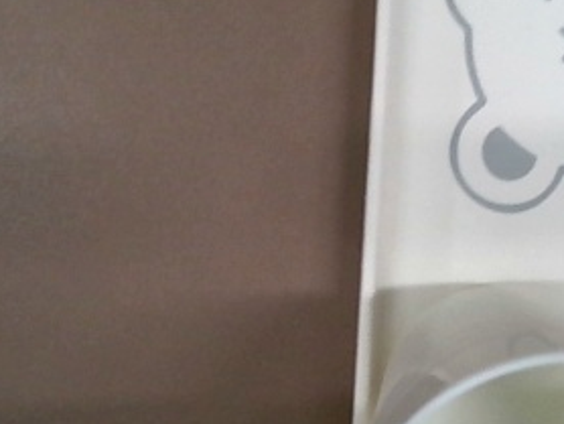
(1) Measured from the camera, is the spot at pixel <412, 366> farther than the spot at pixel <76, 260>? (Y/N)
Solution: N
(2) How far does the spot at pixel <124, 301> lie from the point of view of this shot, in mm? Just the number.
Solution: 213
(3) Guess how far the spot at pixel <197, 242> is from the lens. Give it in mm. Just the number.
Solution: 212
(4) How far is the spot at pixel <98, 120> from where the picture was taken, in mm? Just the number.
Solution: 210
